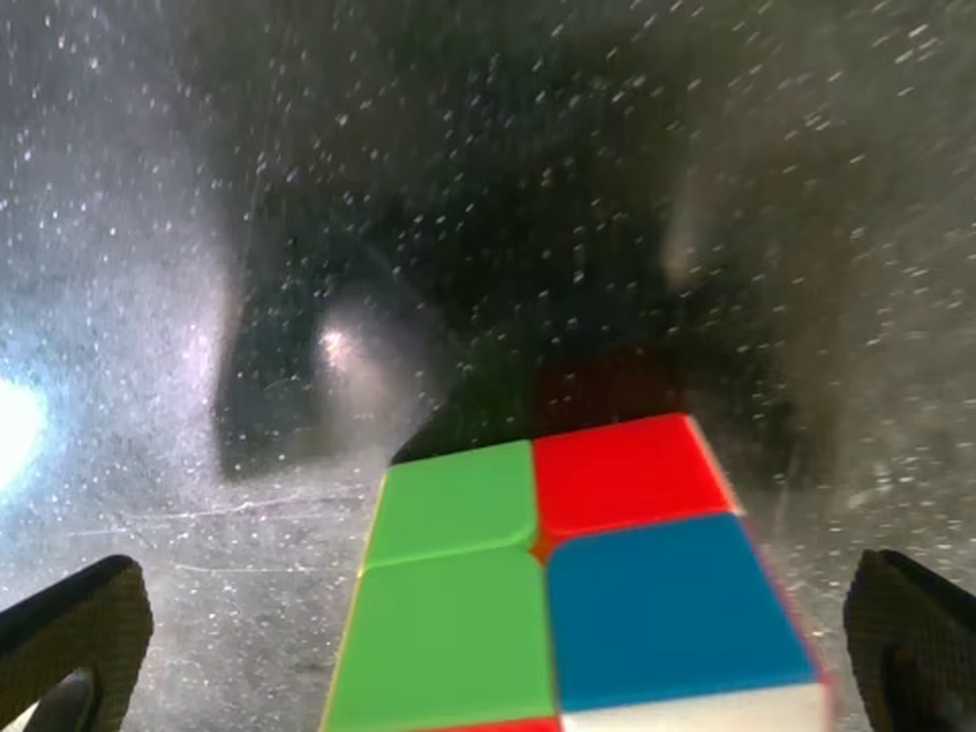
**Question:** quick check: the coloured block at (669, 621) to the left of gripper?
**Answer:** no

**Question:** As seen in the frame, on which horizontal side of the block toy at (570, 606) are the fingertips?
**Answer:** left

